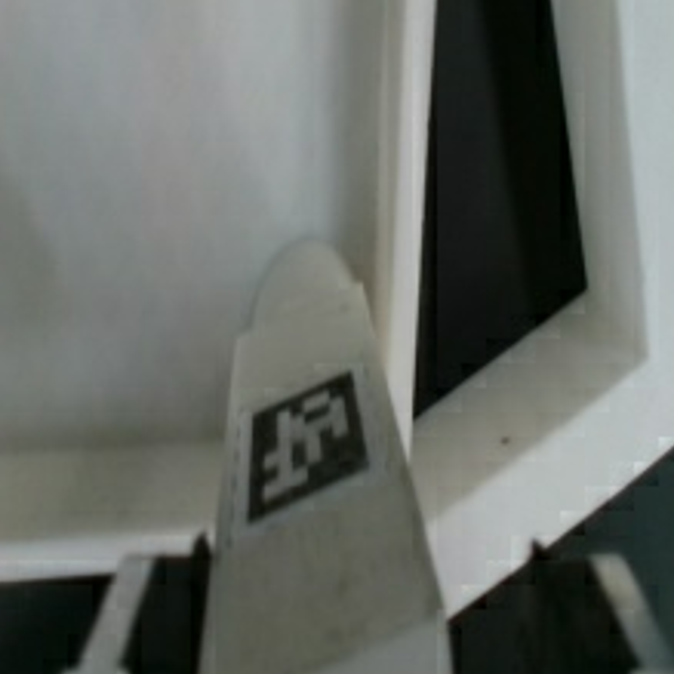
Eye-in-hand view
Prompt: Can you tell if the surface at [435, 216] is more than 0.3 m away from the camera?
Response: no

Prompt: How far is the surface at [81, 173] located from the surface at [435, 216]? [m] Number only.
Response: 0.097

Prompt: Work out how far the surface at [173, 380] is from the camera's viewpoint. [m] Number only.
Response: 0.145

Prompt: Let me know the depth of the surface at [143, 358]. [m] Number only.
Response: 0.143

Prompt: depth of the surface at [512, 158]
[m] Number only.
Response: 0.141

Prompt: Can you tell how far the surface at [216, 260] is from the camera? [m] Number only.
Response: 0.138

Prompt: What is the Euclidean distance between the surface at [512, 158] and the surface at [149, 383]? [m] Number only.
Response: 0.113

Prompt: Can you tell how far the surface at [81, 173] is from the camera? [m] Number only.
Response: 0.130

